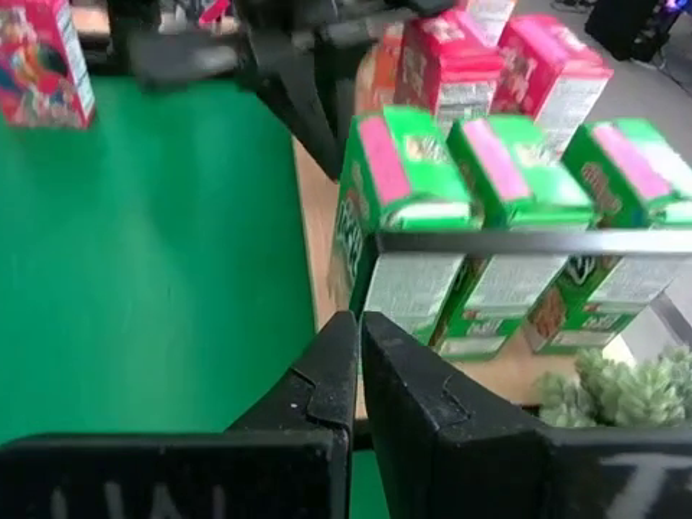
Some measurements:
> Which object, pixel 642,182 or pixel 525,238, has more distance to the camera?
My answer is pixel 642,182.
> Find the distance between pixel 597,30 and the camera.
About 298.6 centimeters.
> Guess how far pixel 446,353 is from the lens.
26.2 centimeters, roughly.
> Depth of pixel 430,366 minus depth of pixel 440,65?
Something like -19.0 centimeters.
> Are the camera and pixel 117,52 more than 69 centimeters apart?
no
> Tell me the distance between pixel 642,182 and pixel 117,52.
~52.3 centimeters
